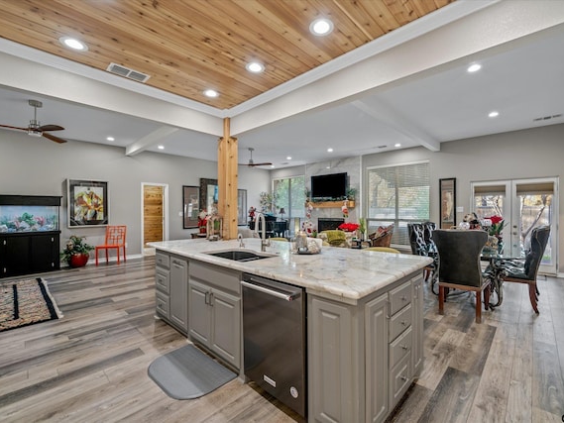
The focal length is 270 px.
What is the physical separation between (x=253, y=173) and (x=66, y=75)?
7841 millimetres

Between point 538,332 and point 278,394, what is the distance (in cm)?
300

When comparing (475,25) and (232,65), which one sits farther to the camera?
(232,65)

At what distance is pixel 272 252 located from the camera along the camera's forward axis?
275 cm

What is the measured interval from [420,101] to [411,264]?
10.4 ft

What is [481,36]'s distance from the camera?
193cm

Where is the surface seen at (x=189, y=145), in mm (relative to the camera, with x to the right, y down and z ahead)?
(-2316, -1675, 6910)

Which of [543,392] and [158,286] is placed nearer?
[543,392]

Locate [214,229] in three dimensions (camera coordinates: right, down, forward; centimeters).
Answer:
(-98, 26, 399)

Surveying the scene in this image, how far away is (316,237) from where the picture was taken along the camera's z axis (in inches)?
127

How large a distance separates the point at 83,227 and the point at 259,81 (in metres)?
5.99

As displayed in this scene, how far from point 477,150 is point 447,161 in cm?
65

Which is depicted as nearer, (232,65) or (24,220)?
(232,65)

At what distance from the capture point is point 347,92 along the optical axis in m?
2.76

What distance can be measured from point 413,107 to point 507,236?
3823 millimetres

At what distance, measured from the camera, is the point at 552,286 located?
4454mm

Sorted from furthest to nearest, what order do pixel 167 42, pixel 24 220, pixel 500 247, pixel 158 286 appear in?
pixel 24 220, pixel 500 247, pixel 158 286, pixel 167 42

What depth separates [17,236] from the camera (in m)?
5.50

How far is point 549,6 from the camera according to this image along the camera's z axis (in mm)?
1665

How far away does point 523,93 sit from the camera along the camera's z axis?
146 inches

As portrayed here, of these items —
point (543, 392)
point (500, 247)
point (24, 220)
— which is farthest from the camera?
point (24, 220)

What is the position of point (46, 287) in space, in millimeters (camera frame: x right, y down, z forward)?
(-3939, 1280, 4666)

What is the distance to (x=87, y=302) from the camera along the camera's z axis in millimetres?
3970
